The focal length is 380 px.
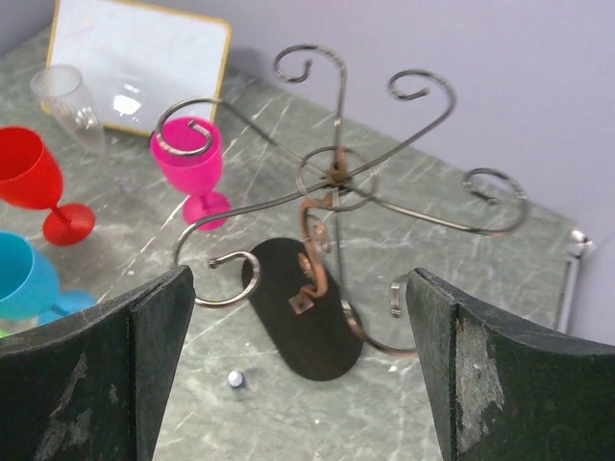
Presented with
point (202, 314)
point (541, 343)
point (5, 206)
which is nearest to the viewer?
point (541, 343)

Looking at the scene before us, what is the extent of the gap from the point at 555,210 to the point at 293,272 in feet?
1.57

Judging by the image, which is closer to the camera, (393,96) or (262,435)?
(262,435)

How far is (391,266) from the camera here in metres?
0.59

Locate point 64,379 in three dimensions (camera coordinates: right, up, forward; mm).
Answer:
(-46, -28, 69)

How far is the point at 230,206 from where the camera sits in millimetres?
615

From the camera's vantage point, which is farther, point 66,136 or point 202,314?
point 66,136

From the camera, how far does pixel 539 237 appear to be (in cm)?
63.8

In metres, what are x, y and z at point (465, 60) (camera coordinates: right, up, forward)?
(0.216, 0.241, 0.537)

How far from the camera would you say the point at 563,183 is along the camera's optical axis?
0.61 metres

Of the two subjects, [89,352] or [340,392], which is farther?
[340,392]

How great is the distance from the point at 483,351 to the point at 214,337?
0.48 m

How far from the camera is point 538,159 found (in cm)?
60.1

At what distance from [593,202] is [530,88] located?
0.762ft

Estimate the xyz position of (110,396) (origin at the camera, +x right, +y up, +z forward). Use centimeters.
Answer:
(-4.6, -3.8, 8.5)

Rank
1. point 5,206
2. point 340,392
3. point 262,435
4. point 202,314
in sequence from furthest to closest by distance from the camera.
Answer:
point 5,206, point 202,314, point 340,392, point 262,435

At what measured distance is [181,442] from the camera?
453 millimetres

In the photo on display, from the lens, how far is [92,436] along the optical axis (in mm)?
79

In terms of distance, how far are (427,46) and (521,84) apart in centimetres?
14.2

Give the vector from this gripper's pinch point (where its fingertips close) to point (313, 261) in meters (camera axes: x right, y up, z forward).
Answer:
(0.002, -0.018, 0.234)

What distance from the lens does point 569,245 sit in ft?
2.09

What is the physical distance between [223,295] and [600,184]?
596 millimetres

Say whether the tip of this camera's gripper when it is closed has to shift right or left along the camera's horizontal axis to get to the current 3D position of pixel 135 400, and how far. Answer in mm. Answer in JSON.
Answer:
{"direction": "left", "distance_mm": 44}

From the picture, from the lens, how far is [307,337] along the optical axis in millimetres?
509

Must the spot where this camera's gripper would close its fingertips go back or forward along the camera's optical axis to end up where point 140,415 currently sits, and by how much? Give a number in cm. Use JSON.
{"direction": "back", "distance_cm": 4.9}

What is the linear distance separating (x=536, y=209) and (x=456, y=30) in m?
0.35

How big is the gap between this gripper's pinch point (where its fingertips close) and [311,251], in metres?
0.23
